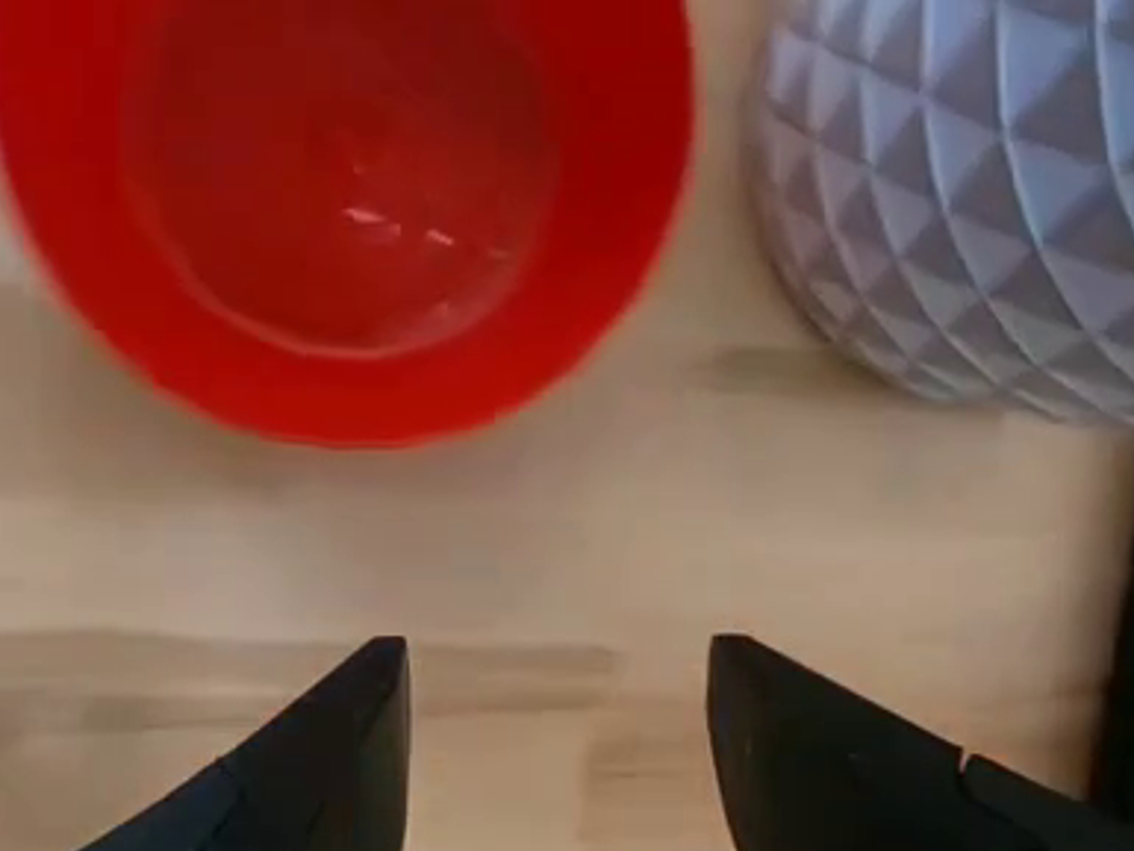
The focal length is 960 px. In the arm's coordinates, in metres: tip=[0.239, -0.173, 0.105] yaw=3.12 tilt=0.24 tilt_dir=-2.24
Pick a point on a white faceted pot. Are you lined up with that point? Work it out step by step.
White faceted pot: at (1070, 204)
Spot straight below the gripper: (461, 520)
Offset right in the image ≈ 0.076 m
Offset up in the image ≈ 0.059 m
Image right, in the arm's axes = (cos(yaw), sin(yaw)) = (cos(3.12), sin(3.12)) = (-1.000, 0.022)
Image up, in the arm's axes = (-sin(yaw), cos(yaw)) = (-0.022, -1.000)
Move = offset right * image right + offset up * image up = 0.076 * (-1.000, 0.022) + 0.059 * (-0.022, -1.000) = (-0.077, -0.057) m
New position = tip + move = (0.239, -0.173) + (-0.077, -0.057) = (0.162, -0.230) m
Distance to move = sqrt((-0.077)^2 + (-0.057)^2) = 0.096 m
Lined up (within 0.02 m)? 0.096 >= 0.02, so no
